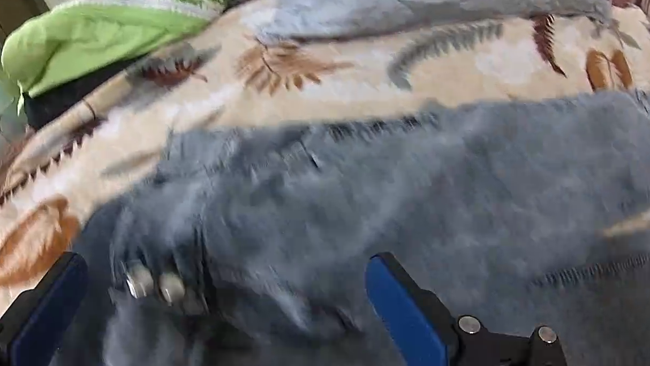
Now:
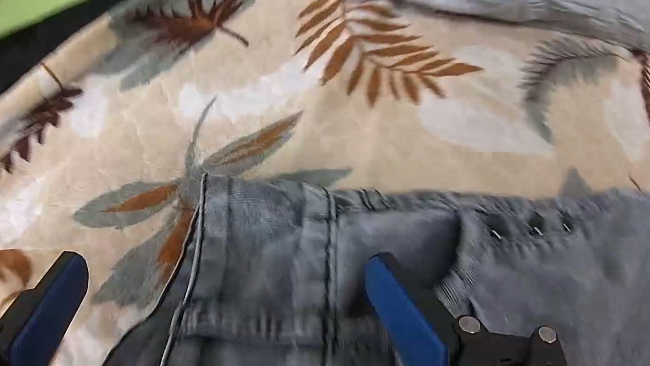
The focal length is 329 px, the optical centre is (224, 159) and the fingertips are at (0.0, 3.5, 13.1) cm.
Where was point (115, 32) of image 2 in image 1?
[129, 82]
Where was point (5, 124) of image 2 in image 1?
[55, 137]
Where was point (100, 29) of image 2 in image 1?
[120, 80]
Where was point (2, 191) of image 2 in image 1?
[50, 175]
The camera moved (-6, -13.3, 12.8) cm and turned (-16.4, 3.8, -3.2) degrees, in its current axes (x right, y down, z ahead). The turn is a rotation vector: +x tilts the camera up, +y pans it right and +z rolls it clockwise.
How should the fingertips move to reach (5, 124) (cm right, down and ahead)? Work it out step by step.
In image 1: (55, 137)
Lens distortion: large, but it mostly cancels out here
Without the rotation = (55, 137) rotated by (16.4, -3.8, 3.2) degrees = (18, 23)
Parallax in y = 23 − 124 = -101 px
Pixels from centre = 23 − 159 = -136 px
Depth = (focal length × move down − pixels from centre × move ahead) ÷ parallax = (329 × (-13.3) − (-136) × 12.8) ÷ (-101) = (-4375.7 − (-1740.8)) ÷ (-101) = -2634.9 ÷ (-101) = 26.1 cm
Right of the camera ≈ -20.7 cm
Down from the camera ≈ -3.4 cm
From the fingertips = (right, down, depth) − fingertips = (-20.7, -3.4, 26.1) − (0.0, 3.5, 13.1) = (-20.7, -6.9, 13.0) cm
Would the fingertips close on that exact spot? no
